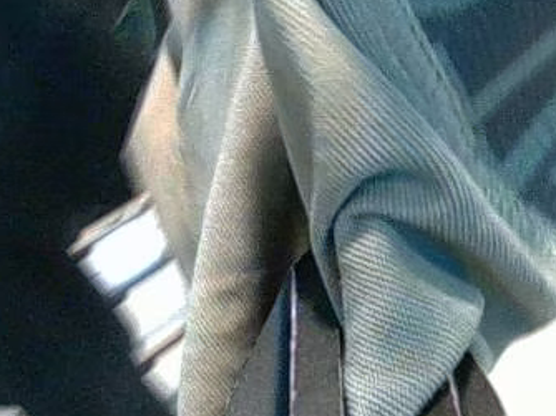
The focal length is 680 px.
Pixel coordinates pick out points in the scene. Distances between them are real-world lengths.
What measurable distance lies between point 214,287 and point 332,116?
0.032 metres

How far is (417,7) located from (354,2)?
0.036ft

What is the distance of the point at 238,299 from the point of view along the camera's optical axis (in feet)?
0.321

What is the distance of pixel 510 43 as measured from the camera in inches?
3.94

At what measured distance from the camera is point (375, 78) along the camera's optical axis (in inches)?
3.23

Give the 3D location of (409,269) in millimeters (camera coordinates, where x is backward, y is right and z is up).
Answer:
(-78, 15, -7)

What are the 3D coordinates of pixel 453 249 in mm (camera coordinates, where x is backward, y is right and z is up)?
(-83, 22, -5)

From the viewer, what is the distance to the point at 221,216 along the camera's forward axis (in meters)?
0.099

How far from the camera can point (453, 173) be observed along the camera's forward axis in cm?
8.2

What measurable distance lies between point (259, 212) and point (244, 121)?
0.013m

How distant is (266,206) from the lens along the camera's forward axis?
99mm

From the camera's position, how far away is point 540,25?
10.3cm

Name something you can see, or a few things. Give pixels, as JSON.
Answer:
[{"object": "garment", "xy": [434, 110]}]

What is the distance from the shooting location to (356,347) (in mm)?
76
